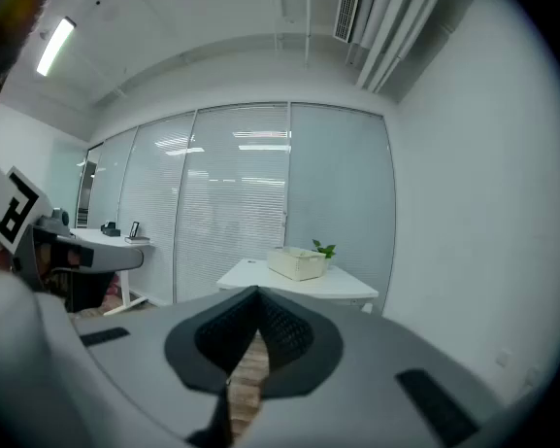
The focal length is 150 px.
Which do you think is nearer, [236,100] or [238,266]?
[238,266]

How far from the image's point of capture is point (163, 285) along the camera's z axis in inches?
50.75

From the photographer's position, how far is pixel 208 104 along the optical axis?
130.1 cm

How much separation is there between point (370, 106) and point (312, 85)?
28.20 inches

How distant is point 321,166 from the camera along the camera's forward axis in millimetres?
1290

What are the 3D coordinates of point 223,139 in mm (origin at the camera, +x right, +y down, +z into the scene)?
(-568, -872, 1304)

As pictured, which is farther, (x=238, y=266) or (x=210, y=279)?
(x=210, y=279)

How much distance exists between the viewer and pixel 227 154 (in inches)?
51.23

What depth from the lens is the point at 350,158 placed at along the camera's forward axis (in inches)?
50.88

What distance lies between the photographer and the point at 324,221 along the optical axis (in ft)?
4.198

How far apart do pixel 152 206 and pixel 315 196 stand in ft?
5.746

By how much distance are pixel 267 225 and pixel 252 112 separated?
122.1cm

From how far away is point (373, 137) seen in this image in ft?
4.260

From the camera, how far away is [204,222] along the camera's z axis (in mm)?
1296

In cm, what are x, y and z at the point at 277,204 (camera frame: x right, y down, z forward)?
(-2.5, -17.2, 129.0)

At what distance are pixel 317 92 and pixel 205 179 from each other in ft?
5.207

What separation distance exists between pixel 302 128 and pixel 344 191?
2.440 ft

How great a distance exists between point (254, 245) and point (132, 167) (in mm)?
1951

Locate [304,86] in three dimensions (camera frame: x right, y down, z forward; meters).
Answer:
(0.323, -1.592, 1.311)

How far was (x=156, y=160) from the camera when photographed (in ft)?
4.276
